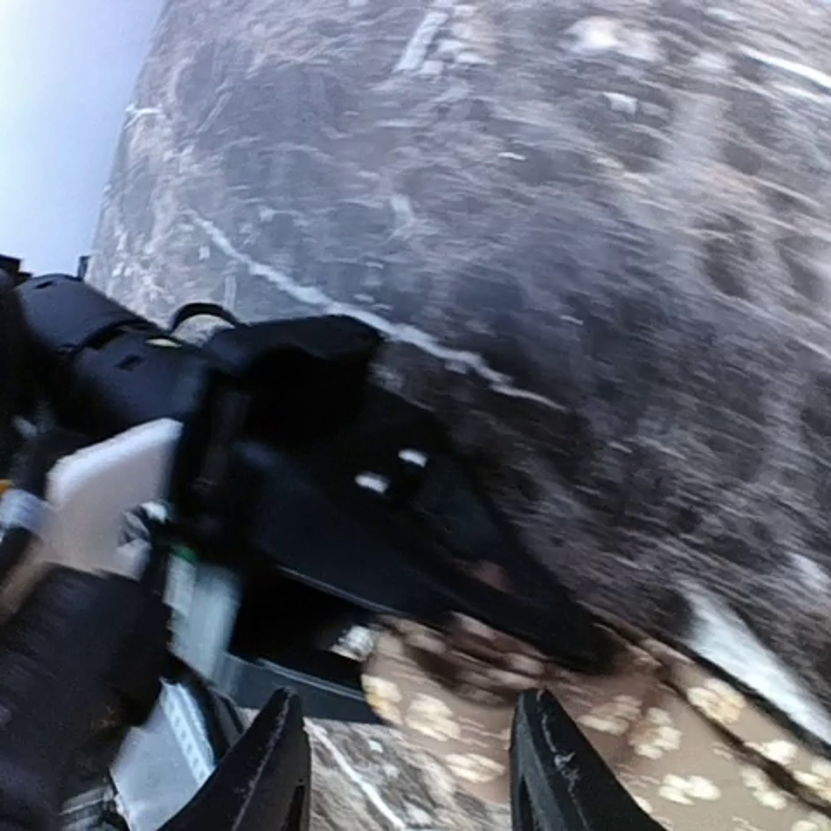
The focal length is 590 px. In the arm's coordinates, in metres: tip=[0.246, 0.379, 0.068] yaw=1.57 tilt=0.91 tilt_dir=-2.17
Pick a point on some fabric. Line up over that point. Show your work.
Fabric: pixel (698, 753)
Spot straight below the gripper: (410, 717)
Error right in the picture ≈ 0.034 m
Error up in the picture ≈ -0.022 m
Picture right, in the arm's axes = (cos(yaw), sin(yaw)) = (cos(1.57), sin(1.57)) = (0.001, 1.000)
Picture up, in the arm's axes = (-sin(yaw), cos(yaw)) = (-1.000, 0.001)
Move = error right * picture right + error up * picture up = 0.034 * (0.001, 1.000) + (-0.022) * (-1.000, 0.001) = (0.022, 0.034) m
Target = tip + move = (0.246, 0.379) + (0.022, 0.034) = (0.268, 0.413) m
Length of the move = sqrt(0.022^2 + 0.034^2) = 0.040 m
Lined up before moving (within 0.02 m)? 0.040 >= 0.02, so no
